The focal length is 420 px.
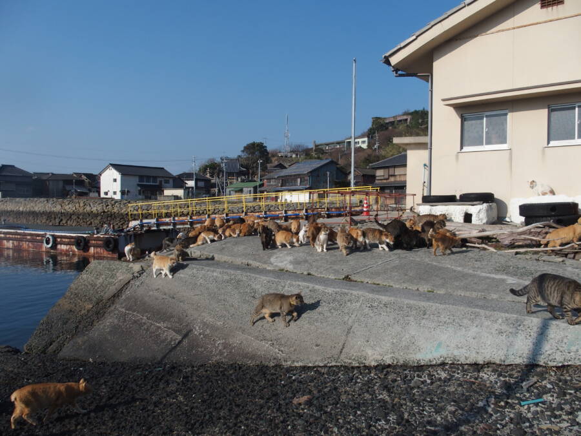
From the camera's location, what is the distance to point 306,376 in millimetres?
5184

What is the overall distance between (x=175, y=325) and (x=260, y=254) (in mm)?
3021

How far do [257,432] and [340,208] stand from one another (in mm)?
16877

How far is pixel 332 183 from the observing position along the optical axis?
51188mm

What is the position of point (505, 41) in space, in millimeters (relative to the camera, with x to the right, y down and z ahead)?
(5913, -4840, 11594)

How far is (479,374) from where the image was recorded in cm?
462

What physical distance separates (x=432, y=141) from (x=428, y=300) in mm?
8608

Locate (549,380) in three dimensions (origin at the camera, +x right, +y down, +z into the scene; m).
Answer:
(2.64, 1.65, 4.29)

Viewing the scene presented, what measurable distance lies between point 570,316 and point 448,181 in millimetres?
8570

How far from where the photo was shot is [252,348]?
20.0 feet

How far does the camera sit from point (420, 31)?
501 inches

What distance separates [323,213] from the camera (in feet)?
61.4

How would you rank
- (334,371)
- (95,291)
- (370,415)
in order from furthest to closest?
(95,291), (334,371), (370,415)

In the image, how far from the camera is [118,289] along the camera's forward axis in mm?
9031

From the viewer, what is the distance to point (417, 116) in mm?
68250

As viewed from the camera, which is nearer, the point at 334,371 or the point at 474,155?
the point at 334,371

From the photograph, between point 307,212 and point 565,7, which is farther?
point 307,212

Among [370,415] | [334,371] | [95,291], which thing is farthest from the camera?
[95,291]

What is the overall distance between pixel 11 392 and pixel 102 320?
205 cm

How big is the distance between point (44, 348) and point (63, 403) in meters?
3.96

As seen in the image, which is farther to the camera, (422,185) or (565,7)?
(422,185)

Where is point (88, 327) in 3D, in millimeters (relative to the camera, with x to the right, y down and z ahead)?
(-3985, 2161, 8312)

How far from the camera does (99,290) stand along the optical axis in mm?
9367
